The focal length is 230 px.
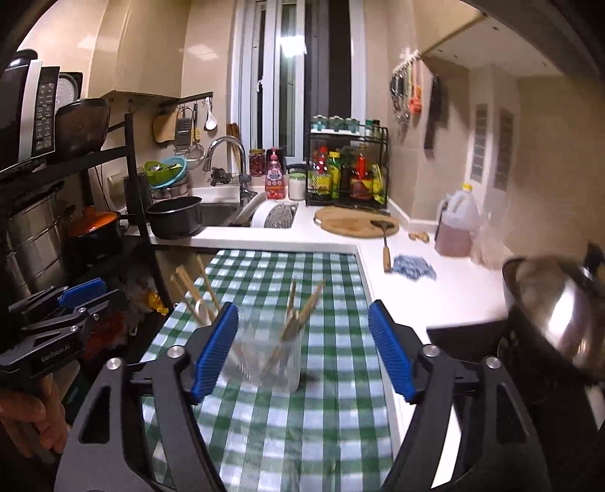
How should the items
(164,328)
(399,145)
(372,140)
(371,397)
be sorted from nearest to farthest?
(371,397), (164,328), (399,145), (372,140)

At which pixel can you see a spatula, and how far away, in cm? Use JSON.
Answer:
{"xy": [386, 253], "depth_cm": 64.9}

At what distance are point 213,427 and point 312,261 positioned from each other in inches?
22.11

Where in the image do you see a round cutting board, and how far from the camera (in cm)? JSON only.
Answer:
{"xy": [355, 221], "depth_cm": 88.1}

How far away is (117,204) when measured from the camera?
922 mm

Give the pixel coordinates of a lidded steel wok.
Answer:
(552, 302)

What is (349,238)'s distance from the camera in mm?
789

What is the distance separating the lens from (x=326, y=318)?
1.690 feet

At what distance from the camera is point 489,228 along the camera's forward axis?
54.3 cm

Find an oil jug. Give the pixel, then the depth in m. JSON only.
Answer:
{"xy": [456, 223], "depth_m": 0.621}

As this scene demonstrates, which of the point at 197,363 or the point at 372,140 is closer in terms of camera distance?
the point at 197,363

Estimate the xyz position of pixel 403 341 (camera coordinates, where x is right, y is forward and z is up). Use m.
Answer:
(0.043, 0.086, -0.040)

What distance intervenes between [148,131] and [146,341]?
118.8 centimetres

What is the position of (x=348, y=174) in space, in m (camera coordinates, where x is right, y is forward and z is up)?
(0.233, 1.113, 0.368)

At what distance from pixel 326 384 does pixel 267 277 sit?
372mm

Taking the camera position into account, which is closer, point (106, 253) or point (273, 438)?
point (273, 438)

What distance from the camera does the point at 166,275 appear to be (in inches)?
35.02

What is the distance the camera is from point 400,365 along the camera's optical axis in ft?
0.251

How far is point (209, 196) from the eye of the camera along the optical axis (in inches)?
51.16

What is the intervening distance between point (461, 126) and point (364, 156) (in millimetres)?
504

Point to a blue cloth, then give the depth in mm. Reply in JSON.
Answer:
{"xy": [414, 267], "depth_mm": 571}

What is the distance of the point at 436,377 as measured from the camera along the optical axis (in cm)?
6.2

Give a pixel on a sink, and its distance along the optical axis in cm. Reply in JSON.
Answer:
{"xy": [215, 213], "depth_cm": 105.9}
